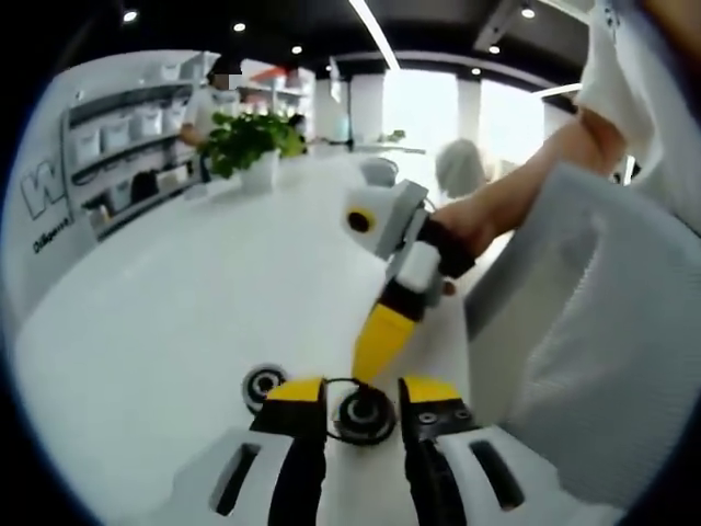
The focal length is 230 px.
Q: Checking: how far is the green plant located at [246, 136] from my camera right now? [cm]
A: 58.0 cm
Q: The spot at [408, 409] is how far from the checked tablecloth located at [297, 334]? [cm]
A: no checked tablecloth in this image
